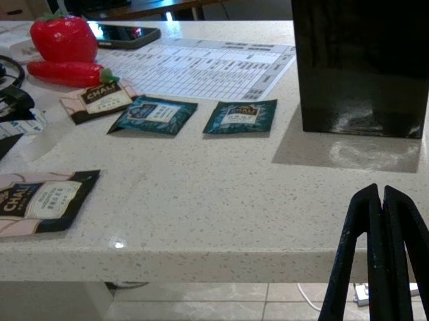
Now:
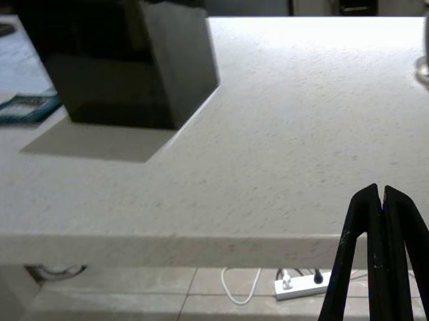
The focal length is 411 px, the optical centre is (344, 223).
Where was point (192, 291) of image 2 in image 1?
[270, 298]
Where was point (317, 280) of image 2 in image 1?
hidden
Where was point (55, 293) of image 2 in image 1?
[129, 302]
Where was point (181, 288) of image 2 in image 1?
[258, 295]
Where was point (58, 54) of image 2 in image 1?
[325, 61]
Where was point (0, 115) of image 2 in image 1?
[227, 124]
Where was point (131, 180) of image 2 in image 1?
[421, 191]
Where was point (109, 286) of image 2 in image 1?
[183, 295]
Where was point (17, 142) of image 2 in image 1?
[264, 152]
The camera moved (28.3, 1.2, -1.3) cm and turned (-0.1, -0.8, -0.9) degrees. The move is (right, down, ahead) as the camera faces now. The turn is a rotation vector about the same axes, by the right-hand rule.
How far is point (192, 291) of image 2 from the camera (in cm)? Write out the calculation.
In image 1: (270, 298)
Lens distortion: small
With the camera's turn undone = (270, 298) rotated by (0.1, 0.8, 0.9) degrees = (275, 296)
Shift in x = 275 - 192 = 83 px
Pixels from centre = 275 - 344 = -69 px
Depth = (focal length · move right - pixels from centre · move ahead) / shift = (411 · 28.3 - (-69) · (-1.3)) / 83 = (11631.3 - 89.7) / 83 = 11541.6 / 83 = 139.1 cm
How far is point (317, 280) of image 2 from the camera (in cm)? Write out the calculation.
In image 1: hidden, so can't triangulate
Depth ≈ 135.9 cm
